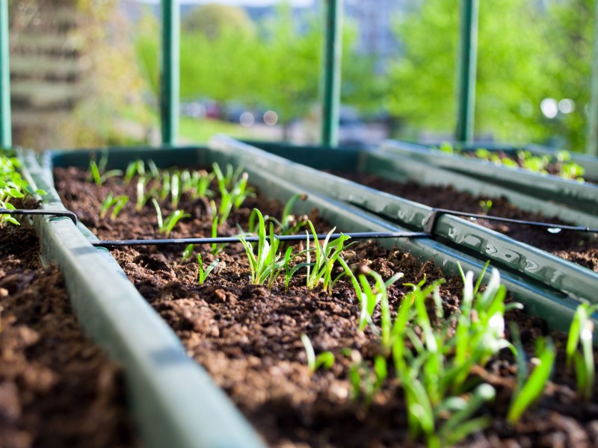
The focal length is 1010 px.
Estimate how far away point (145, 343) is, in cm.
31.0
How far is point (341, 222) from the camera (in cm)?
53.9
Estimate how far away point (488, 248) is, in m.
0.46
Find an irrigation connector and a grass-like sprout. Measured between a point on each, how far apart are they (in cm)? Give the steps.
Irrigation connector: pixel (256, 240), depth ≈ 47.6 cm
Grass-like sprout: pixel (533, 379), depth ≈ 31.2 cm
Gap across the image ≈ 10.1 cm
Depth gap = 47.6 − 31.2 = 16.4 cm
Distance = √(gap across the image² + depth gap²) = √(10.1² + 16.4²) = 19.3 cm
